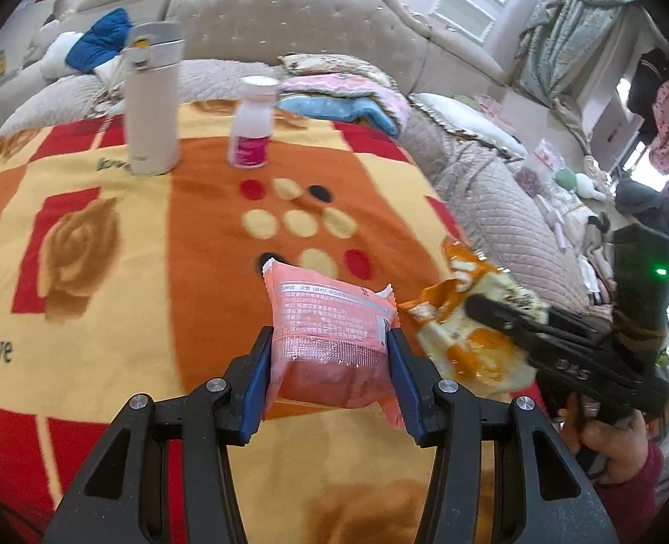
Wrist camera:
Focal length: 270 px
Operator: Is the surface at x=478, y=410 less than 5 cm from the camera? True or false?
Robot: false
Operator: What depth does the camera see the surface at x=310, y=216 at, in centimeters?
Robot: 27.3
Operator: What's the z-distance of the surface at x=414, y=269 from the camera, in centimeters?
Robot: 26.8
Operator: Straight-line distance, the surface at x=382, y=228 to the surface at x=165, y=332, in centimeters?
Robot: 23.1
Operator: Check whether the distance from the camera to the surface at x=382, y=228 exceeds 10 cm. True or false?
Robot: true
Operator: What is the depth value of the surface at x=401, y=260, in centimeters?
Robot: 27.0
